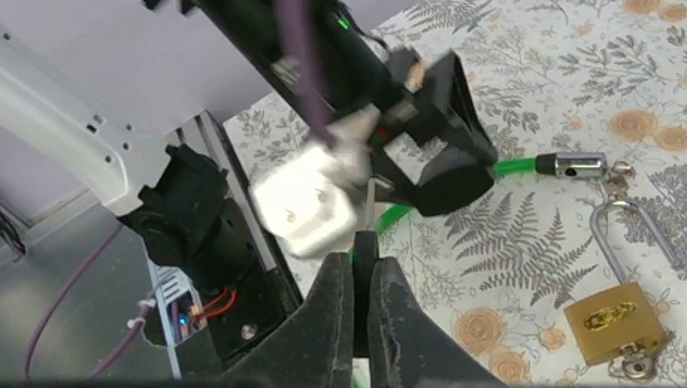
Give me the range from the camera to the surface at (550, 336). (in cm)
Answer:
approximately 47 cm
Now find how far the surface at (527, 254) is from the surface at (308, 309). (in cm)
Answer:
approximately 45 cm
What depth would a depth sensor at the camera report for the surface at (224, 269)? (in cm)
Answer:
approximately 62 cm
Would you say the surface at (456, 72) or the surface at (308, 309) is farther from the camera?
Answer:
the surface at (456, 72)
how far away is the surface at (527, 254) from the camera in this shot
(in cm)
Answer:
approximately 53 cm
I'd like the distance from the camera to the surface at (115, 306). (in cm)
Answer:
approximately 70 cm
